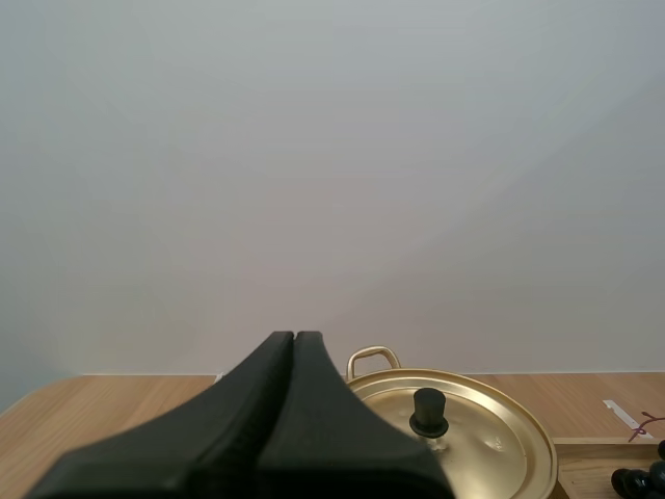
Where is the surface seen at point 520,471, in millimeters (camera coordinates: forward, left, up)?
(259, -118, -147)

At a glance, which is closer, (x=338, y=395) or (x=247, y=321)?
(x=338, y=395)

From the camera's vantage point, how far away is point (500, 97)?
1.385 feet

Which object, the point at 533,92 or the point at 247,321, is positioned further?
the point at 247,321

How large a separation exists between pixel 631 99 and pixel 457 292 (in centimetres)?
27.6

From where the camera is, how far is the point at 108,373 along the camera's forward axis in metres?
0.511

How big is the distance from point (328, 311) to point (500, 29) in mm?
354

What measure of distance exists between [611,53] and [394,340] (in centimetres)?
38.8

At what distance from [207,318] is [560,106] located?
1.526 ft

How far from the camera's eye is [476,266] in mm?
475

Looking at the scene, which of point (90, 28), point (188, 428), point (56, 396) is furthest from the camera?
point (56, 396)

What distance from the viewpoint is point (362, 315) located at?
1.608ft

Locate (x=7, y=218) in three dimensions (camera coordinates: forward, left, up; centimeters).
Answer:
(45.6, 37.4, 2.8)

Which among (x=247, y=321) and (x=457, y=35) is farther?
(x=247, y=321)

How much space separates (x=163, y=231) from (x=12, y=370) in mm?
279

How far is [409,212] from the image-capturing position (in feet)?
1.501

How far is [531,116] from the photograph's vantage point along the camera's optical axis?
1.407 feet

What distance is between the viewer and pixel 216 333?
49.7 cm

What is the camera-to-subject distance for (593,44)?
16.11 inches

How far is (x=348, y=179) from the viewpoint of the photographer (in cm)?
44.7

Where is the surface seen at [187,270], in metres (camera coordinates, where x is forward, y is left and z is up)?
(0.476, 0.176, -0.032)

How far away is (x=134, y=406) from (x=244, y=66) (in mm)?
387

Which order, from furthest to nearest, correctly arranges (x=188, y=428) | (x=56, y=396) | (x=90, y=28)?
1. (x=56, y=396)
2. (x=90, y=28)
3. (x=188, y=428)
